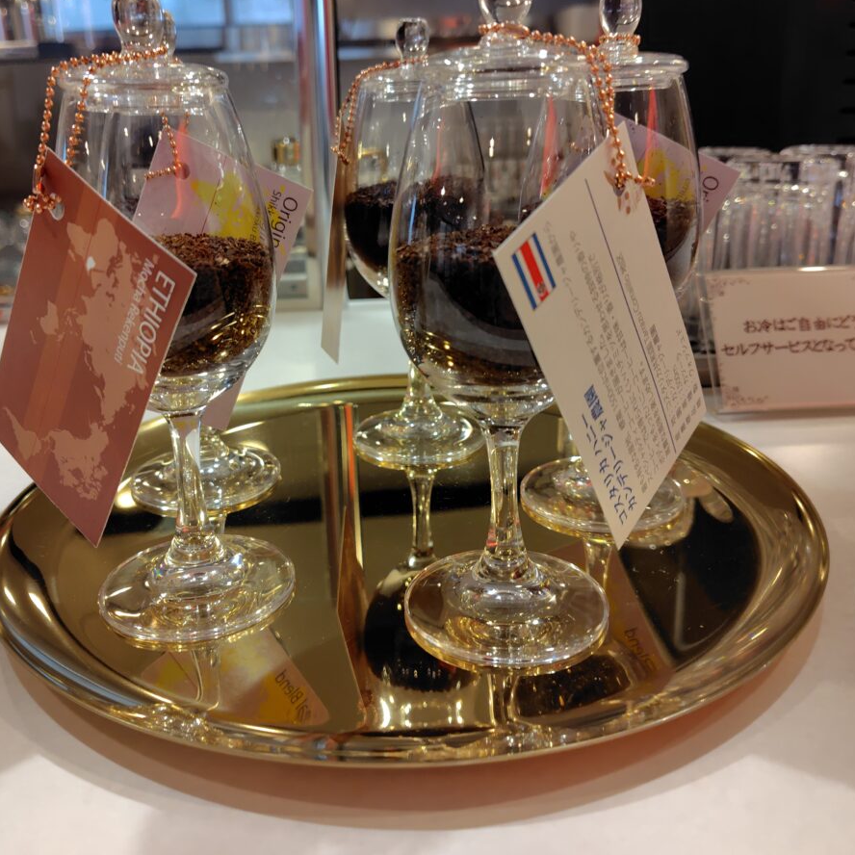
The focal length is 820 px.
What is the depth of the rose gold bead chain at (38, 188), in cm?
20.6
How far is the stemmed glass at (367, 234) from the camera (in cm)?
34.6
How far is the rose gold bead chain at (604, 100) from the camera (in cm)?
19.3
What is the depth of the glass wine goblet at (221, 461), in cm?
31.1
